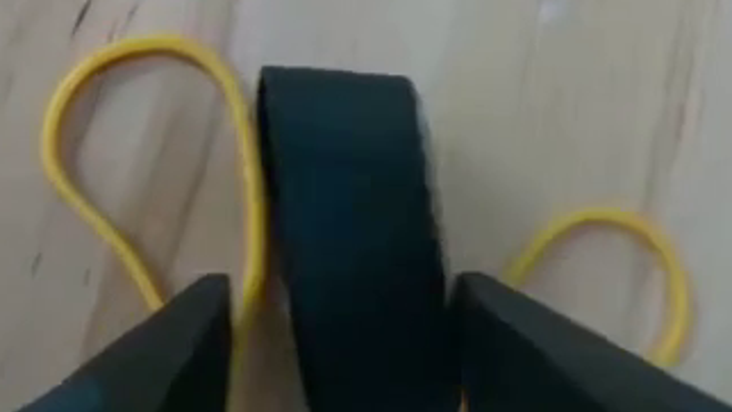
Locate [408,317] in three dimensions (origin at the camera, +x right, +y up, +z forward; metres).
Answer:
(0.005, -0.014, 0.098)

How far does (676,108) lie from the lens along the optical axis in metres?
0.142

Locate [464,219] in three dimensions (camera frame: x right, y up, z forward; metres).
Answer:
(0.016, -0.002, 0.127)

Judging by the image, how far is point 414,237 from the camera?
97 mm

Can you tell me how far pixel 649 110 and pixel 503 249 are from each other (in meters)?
0.039

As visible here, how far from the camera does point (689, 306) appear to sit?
14.0 centimetres

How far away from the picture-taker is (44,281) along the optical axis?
106 mm

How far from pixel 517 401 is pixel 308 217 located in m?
0.033

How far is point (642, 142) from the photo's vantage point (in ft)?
0.457

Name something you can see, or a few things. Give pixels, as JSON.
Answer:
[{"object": "wide black rubber band", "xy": [346, 221]}, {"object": "yellow rubber band", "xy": [121, 128]}]

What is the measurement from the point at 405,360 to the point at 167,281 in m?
0.039

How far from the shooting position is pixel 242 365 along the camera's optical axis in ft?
0.374

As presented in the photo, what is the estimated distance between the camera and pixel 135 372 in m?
0.071

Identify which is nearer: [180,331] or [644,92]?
[180,331]

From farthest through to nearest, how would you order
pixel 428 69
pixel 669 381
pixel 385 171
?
pixel 428 69 > pixel 385 171 > pixel 669 381

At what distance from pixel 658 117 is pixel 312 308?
8.1cm

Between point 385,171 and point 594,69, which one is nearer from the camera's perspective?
point 385,171

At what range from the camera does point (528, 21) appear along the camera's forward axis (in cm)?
13.4
